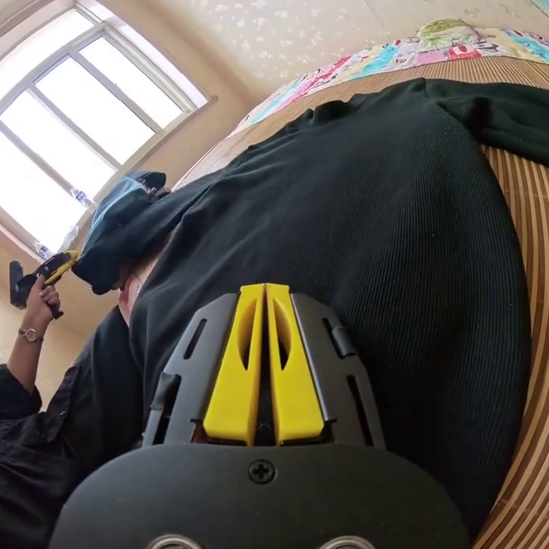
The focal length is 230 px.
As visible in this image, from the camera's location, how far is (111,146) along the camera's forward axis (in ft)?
5.48

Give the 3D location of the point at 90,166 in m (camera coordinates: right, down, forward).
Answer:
(-1.651, -1.026, 1.594)

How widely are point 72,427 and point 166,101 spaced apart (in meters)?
2.75

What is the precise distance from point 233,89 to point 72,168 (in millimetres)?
1764

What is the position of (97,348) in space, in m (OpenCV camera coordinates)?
(-0.488, 0.196, 0.507)

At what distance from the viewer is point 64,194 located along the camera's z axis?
1489mm

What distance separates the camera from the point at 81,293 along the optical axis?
161.3cm

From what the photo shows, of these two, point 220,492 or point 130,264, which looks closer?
point 220,492

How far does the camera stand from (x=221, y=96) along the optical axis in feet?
6.49

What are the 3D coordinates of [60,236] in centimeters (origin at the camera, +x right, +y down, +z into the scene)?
(-189.4, -38.2, 152.6)

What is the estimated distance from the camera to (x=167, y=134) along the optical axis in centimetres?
182.0

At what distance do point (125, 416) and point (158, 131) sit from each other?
243.7cm

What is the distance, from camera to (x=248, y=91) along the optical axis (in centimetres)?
196.7

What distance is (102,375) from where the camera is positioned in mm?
451

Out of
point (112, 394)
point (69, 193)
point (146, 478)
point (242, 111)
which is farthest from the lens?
point (242, 111)

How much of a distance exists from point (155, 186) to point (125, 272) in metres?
0.45

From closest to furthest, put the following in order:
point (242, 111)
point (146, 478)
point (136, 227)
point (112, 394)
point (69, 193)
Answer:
point (146, 478)
point (112, 394)
point (136, 227)
point (69, 193)
point (242, 111)

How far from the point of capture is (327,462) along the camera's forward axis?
4.3 centimetres

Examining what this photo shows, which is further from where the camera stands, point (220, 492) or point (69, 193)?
point (69, 193)

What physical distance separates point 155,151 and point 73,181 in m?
0.80

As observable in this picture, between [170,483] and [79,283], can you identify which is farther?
[79,283]

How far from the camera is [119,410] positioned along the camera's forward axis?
1.370 ft

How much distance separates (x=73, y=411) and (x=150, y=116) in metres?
2.52
